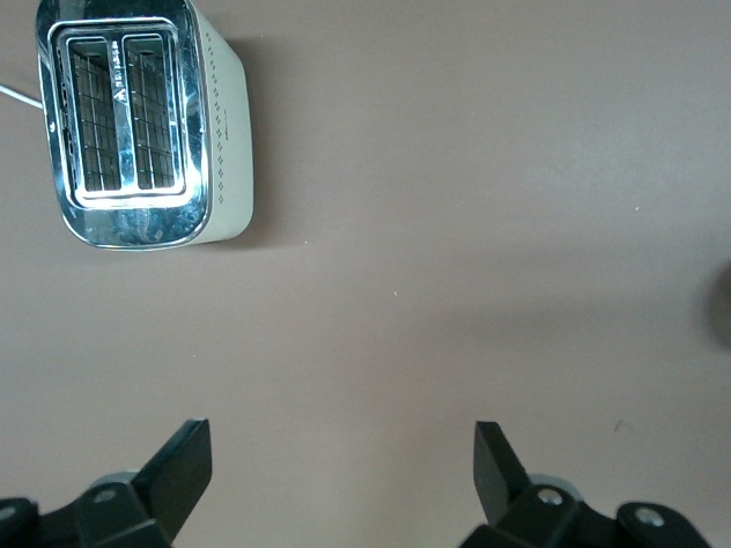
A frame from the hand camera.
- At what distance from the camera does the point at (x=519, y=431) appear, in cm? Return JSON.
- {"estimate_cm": 63.6}
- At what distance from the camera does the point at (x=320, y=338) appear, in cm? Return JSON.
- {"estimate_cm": 62.6}
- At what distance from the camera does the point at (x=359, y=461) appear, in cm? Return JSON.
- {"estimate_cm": 64.7}
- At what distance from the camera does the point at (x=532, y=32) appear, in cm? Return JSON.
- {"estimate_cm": 57.2}
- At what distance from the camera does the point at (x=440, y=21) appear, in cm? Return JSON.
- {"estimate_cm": 57.3}
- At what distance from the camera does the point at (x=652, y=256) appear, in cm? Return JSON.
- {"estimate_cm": 60.2}
